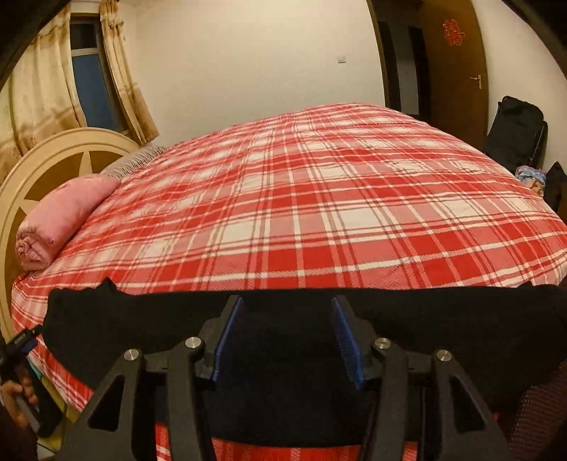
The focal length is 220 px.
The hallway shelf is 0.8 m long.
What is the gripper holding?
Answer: Nothing that can be seen
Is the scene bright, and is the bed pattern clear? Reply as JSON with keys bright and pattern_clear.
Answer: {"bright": true, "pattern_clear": true}
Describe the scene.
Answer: A bed with a red and white plaid cover fills much of a room with pale walls, and a dark garment is spread across its near side. A pink pillow-like item lies by the curved headboard, with patterned curtains behind it. A brown door and a black bag are on the far right, and dark gripper parts with blue tips are in the foreground.
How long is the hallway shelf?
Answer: 0.8 m
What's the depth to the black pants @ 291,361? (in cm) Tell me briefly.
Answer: Seen from the camera, the black pants @ 291,361 lies at a depth of 14.4 centimeters.
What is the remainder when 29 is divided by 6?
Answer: The remainder is 5.
